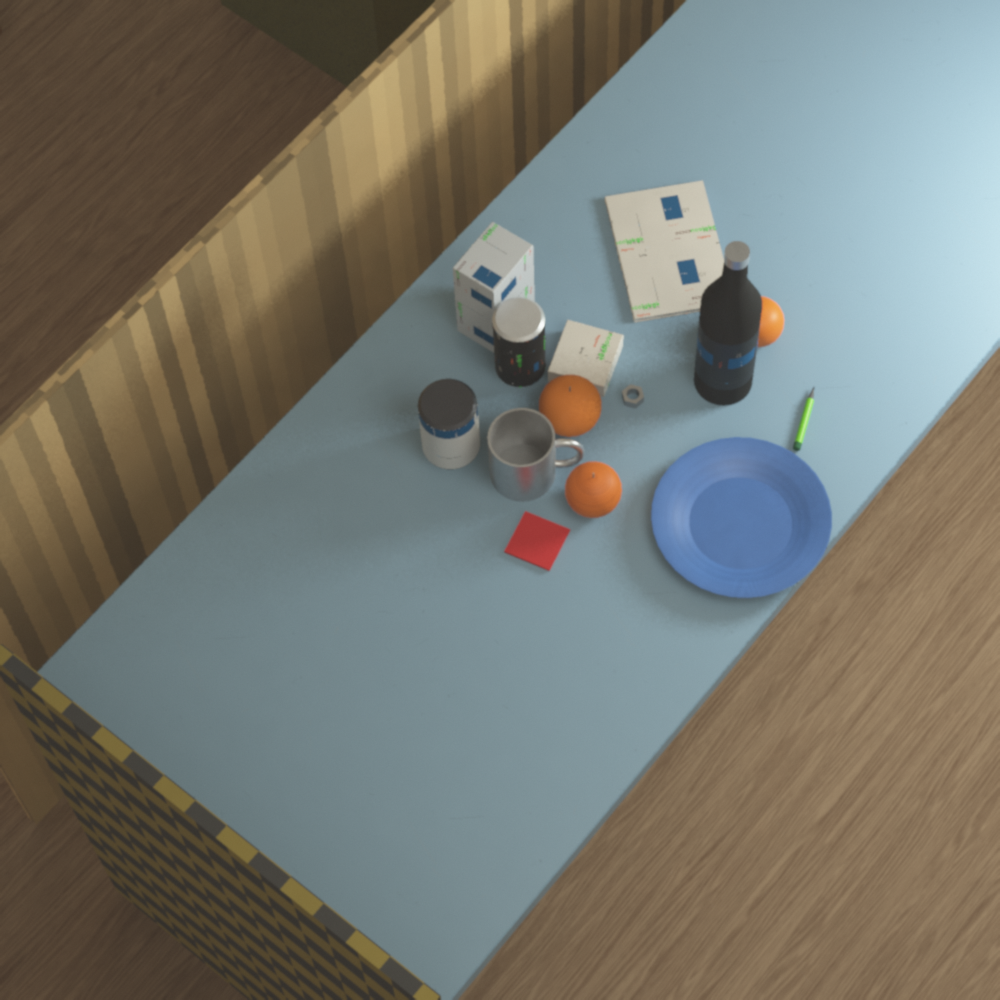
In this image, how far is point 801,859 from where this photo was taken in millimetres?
3586

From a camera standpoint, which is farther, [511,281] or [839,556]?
[839,556]

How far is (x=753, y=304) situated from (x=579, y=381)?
0.253 m

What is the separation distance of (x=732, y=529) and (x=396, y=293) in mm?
839

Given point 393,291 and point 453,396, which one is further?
point 393,291

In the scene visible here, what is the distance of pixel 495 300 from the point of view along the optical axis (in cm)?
299.0

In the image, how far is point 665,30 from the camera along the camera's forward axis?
10.960ft

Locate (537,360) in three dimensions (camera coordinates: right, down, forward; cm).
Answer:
(4.8, -17.8, 303.3)

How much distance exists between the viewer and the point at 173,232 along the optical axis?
4.140m

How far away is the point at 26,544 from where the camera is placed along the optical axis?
121.91 inches

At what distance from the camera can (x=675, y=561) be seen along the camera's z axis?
293.7 centimetres

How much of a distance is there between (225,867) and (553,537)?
1.886 feet

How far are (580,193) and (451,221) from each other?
0.427m

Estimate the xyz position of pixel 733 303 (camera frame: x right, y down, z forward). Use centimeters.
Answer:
(28.2, -23.7, 287.0)

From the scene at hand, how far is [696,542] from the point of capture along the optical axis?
2966mm

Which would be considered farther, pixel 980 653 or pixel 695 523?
pixel 980 653

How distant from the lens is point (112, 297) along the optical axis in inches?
160.68
